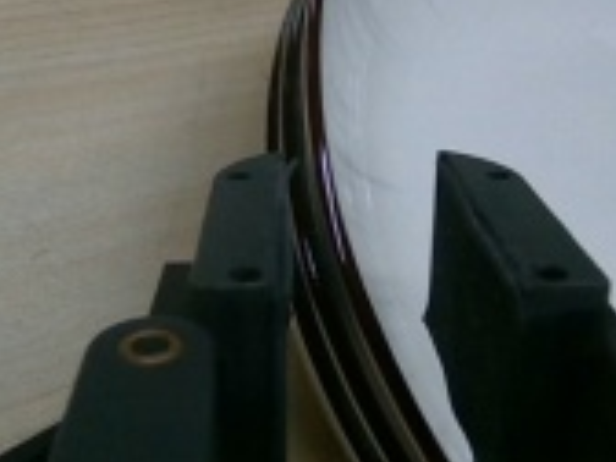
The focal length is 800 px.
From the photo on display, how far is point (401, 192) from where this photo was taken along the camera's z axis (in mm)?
144

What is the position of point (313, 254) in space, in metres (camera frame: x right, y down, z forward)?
(0.001, 0.003, 0.094)

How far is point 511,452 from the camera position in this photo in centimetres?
7.7

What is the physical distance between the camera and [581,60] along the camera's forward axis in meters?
0.187

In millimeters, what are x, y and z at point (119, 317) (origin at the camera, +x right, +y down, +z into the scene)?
(-33, 15, 140)

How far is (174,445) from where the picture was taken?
58 millimetres

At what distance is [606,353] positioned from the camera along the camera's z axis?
69mm

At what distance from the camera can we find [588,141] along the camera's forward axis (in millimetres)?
184

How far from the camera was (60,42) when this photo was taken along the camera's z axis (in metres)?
0.154

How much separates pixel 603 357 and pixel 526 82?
12.0 centimetres

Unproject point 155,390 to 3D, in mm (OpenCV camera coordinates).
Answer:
(-12, 12, 63)

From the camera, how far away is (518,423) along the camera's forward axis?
76 mm

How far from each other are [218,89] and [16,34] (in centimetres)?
4.1

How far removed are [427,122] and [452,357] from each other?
7.7 cm

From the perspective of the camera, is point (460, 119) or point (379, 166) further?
point (460, 119)

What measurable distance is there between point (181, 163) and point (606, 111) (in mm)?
102

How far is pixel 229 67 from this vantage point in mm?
168

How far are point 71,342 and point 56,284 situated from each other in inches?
0.41
